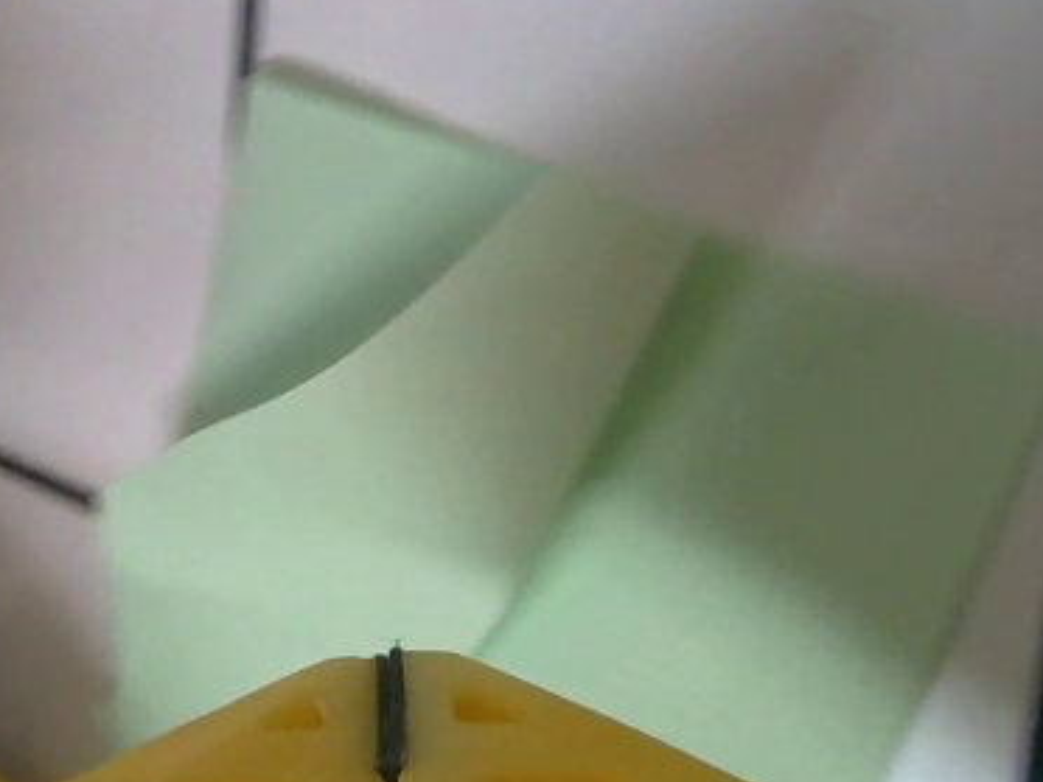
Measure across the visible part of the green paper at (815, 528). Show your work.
Actual size: about 3.5 cm
Edge pixels: (609, 432), (960, 596)
Size in pixels = sqrt((960 - 609)^2 + (596 - 432)^2) = 387 px
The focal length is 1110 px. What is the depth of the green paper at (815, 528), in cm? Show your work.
Distance from the camera = focal length * actual size / size in pixels = 1110 * 3.5 / 387 = 10.0 cm
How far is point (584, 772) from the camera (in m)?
0.070
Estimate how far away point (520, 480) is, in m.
0.122
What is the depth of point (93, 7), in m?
0.162
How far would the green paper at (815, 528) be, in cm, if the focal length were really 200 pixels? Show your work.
Distance from the camera = focal length * actual size / size in pixels = 200 * 3.5 / 387 = 1.8 cm
